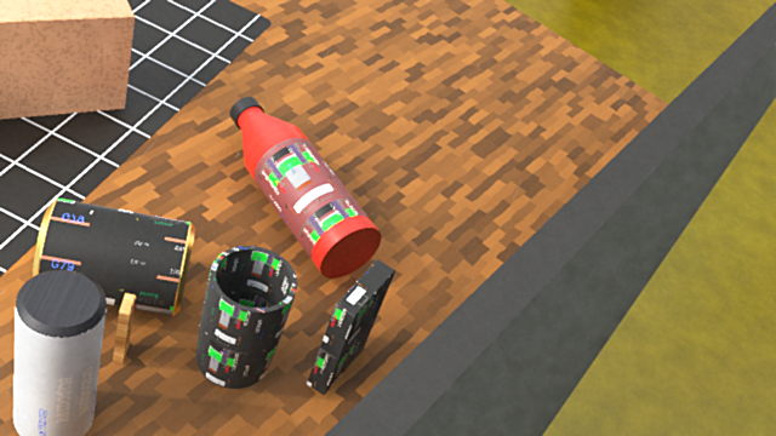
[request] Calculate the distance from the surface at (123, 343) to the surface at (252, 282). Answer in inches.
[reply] 4.1
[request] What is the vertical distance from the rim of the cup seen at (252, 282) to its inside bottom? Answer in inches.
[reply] 3.7
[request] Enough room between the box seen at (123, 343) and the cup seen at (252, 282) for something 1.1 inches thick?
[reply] yes
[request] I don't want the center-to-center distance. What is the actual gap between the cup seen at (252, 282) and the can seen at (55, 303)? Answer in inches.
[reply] 3.3
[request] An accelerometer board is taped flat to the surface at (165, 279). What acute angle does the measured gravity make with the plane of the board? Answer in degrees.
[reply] 33
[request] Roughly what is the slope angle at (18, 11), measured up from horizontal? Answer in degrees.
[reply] 0
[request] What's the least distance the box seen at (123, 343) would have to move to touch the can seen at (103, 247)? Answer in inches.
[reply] 0.6
